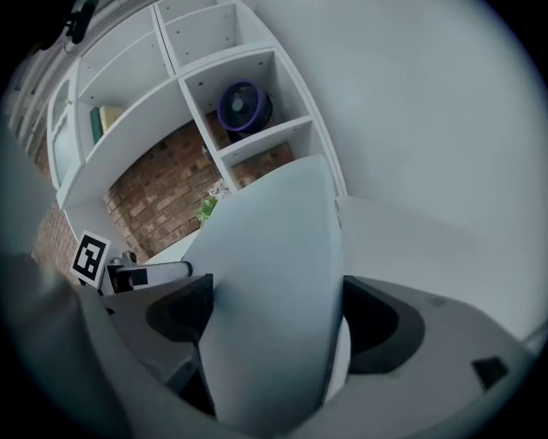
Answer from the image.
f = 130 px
Operator: Depth to the spot at [191, 149], please.
(A) 510mm
(B) 254mm
(C) 127mm
Robot: (A) 510mm
Operator: Which has the larger depth value, the spot at [179, 214] or the spot at [387, 232]?
(A) the spot at [179, 214]
(B) the spot at [387, 232]
Robot: (A) the spot at [179, 214]
Operator: Is the spot at [289, 109] in excess of 900mm from the lens?
(A) Yes
(B) No
Robot: (B) No
Operator: Work out which of the spot at [385, 214] and the spot at [192, 127] is closer to the camera.
(A) the spot at [385, 214]
(B) the spot at [192, 127]
Robot: (A) the spot at [385, 214]
Operator: What is the distance between the camera and the spot at [391, 187]?
(A) 147mm
(B) 297mm
Robot: (B) 297mm
Operator: need distance the spot at [387, 232] to the spot at [179, 214]
(A) 800mm
(B) 475mm
Robot: (A) 800mm
